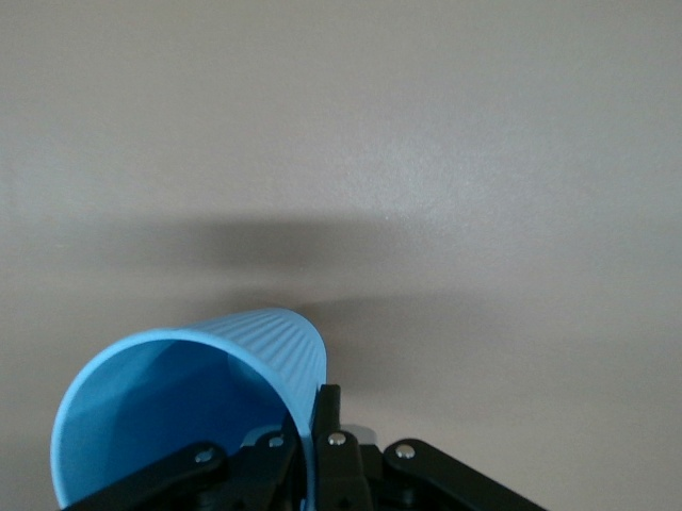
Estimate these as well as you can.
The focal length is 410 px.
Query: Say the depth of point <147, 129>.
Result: I'd estimate 24.1 centimetres.
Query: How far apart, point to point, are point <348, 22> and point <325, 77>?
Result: My estimate is 3.2 centimetres.
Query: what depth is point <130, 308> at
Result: About 25.4 centimetres from the camera.
